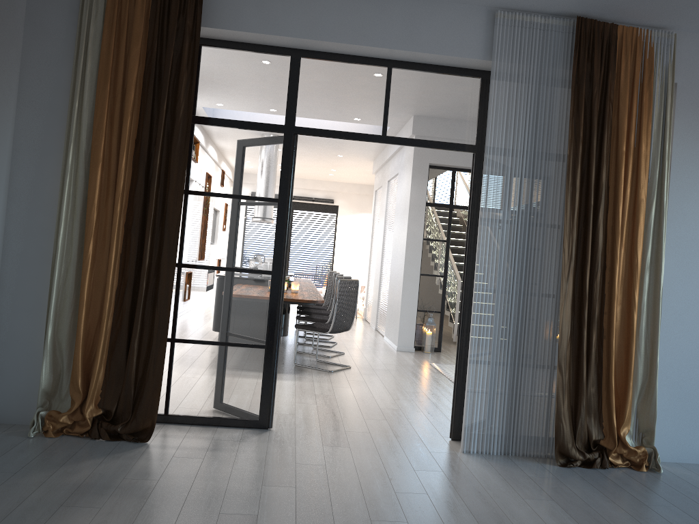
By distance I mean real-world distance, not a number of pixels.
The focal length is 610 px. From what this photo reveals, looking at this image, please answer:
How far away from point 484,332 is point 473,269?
0.50m

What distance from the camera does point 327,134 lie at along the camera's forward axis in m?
4.32

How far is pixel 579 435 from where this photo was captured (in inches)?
159

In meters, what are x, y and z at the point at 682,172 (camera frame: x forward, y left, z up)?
(4.33, -2.38, 0.53)

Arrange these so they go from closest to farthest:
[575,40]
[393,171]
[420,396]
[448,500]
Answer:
[448,500]
[575,40]
[420,396]
[393,171]

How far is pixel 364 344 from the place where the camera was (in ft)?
29.2

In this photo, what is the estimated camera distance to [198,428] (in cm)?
415

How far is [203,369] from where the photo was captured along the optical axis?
166 inches

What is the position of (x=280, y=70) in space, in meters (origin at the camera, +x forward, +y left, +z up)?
(4.30, 0.49, 1.25)

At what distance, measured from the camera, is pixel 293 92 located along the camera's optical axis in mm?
4295

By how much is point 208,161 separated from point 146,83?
2.13 ft

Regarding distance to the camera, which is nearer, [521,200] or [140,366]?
[140,366]

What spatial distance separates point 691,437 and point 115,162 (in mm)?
4393

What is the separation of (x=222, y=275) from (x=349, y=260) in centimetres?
1270

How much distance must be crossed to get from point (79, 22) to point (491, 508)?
3.85 m

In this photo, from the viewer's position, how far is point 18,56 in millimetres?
3896

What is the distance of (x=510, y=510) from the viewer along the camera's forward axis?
10.4 feet

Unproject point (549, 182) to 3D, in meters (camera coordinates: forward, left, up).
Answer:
(4.21, -1.39, 0.44)

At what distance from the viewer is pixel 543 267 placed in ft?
13.7

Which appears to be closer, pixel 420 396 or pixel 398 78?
pixel 398 78

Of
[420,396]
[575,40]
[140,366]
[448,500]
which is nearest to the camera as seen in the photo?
[448,500]

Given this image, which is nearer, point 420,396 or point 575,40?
point 575,40

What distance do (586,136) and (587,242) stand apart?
2.41ft
